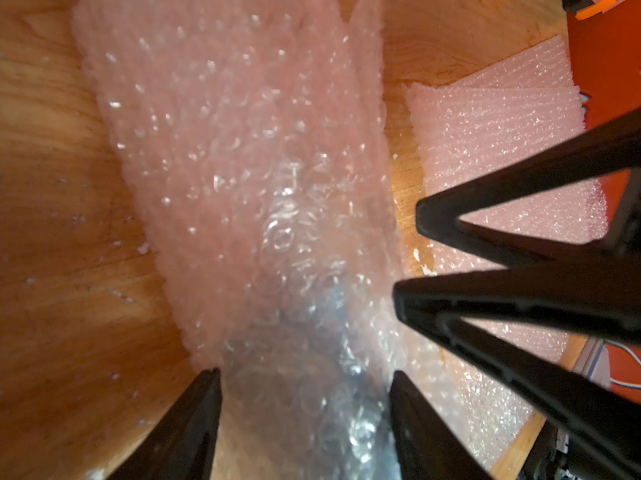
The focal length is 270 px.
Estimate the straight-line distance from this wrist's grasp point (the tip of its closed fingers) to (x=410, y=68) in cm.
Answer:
19.6

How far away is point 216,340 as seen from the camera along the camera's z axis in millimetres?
106

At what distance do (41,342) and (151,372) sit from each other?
0.034 meters

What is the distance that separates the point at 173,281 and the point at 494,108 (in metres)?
0.300

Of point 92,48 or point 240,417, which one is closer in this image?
point 92,48

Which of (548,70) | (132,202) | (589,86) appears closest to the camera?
(132,202)

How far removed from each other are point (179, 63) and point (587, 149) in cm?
13.4

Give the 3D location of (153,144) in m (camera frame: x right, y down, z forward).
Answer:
(-0.061, -0.033, 0.093)

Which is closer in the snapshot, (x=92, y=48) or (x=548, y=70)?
(x=92, y=48)

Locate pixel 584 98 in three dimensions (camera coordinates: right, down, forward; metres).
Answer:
(0.462, -0.233, 0.495)

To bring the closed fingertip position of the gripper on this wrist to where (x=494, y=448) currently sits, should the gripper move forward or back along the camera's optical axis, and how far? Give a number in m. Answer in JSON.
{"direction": "forward", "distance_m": 0.155}

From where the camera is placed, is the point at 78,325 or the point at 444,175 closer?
the point at 78,325

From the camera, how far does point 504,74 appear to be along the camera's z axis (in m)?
0.276

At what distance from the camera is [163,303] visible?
0.097 meters

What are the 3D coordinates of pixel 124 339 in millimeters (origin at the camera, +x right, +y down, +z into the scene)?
(-68, 32, 90)

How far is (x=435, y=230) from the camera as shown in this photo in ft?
0.375

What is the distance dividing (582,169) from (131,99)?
145mm

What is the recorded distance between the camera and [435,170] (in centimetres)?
20.2

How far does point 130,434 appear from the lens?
0.301ft

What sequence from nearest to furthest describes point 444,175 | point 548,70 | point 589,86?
point 444,175 < point 548,70 < point 589,86

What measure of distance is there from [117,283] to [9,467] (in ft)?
0.177

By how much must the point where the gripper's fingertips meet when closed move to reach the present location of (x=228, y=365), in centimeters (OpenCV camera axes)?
(-3.1, 0.0, 1.1)

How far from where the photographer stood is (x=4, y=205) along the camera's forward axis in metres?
0.072

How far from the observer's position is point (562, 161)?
83mm

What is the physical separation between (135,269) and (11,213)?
0.035 meters

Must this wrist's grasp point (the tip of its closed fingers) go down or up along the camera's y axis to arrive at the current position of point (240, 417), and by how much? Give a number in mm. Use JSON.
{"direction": "down", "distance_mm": 19}

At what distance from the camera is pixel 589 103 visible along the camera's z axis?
19.47 inches
